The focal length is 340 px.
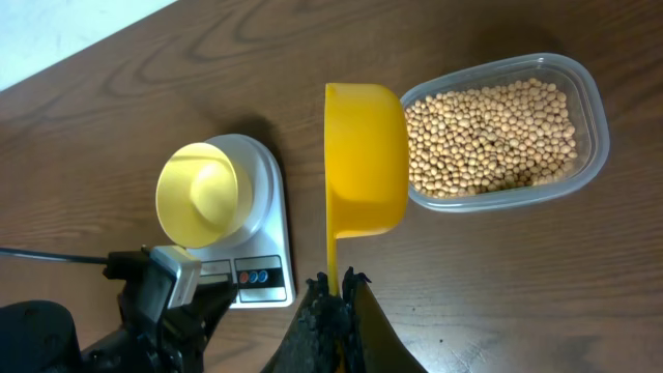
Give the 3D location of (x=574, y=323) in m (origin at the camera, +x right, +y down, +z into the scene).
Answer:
(0.221, 0.125, 0.299)

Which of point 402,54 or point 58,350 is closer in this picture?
point 58,350

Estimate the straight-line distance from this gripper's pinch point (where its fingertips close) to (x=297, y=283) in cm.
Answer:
32.5

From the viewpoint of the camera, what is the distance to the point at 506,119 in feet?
0.975

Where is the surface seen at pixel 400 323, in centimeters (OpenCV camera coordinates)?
(7.7, 14.8, 35.7)

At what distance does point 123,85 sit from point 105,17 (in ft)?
0.372

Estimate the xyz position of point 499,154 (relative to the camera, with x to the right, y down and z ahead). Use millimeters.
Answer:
(150, -26, 293)

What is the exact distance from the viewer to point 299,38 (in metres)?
0.440

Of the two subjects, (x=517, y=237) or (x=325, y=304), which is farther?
(x=517, y=237)

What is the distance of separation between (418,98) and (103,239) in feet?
1.772

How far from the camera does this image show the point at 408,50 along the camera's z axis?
1.259ft

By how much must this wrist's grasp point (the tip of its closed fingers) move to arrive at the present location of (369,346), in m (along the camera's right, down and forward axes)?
(0.008, -0.005, -0.032)

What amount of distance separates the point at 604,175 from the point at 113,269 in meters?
0.430

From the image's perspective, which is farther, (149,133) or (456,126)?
(149,133)

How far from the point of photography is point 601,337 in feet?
0.954

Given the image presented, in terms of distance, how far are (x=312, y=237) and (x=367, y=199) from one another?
310 millimetres

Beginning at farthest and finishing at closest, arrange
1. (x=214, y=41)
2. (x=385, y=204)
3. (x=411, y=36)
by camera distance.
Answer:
(x=214, y=41) → (x=411, y=36) → (x=385, y=204)

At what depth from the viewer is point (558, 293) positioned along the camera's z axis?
30.6cm

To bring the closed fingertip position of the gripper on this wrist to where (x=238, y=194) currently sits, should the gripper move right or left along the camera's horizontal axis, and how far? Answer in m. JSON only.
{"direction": "left", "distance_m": 0.094}

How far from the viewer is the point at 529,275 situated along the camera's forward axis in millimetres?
316

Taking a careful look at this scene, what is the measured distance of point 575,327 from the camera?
29.9 cm

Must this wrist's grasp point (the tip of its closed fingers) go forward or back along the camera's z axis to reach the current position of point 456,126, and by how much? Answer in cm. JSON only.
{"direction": "forward", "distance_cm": 20.6}

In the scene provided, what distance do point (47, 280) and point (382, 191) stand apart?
73.4 cm

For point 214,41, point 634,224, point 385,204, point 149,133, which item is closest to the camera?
point 385,204

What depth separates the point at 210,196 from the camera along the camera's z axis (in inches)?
16.60

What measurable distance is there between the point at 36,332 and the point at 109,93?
490 mm

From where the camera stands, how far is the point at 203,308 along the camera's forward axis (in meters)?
0.320
